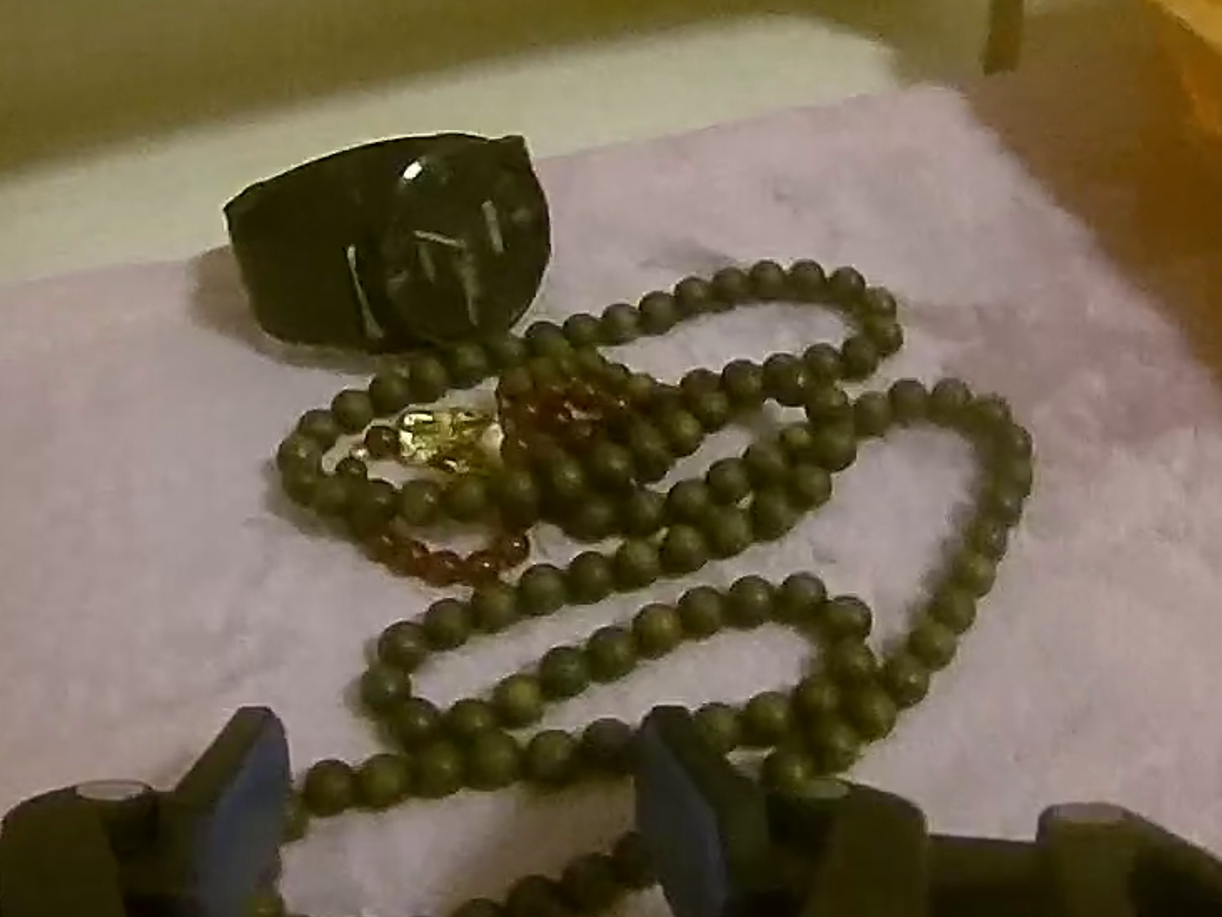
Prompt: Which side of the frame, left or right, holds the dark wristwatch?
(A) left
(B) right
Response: (A) left

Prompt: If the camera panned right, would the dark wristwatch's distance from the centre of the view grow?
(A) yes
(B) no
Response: (A) yes

